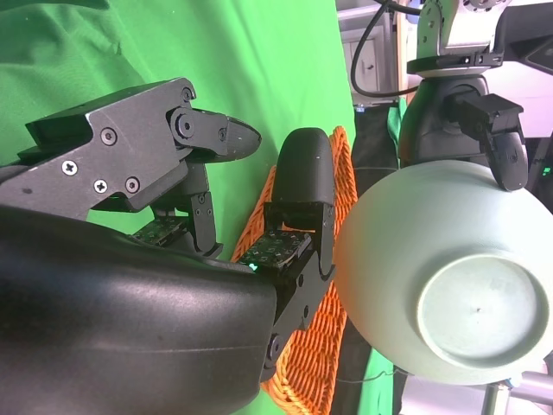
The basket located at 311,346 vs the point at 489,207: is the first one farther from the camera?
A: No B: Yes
B

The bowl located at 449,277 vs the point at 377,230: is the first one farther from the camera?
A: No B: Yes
A

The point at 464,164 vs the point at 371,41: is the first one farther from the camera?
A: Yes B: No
B

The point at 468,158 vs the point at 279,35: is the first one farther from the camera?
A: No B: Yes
A

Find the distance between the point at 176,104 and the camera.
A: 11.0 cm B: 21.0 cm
A

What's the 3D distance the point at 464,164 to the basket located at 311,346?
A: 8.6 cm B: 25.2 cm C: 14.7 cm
B

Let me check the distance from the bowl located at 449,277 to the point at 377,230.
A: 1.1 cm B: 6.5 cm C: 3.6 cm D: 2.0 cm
B

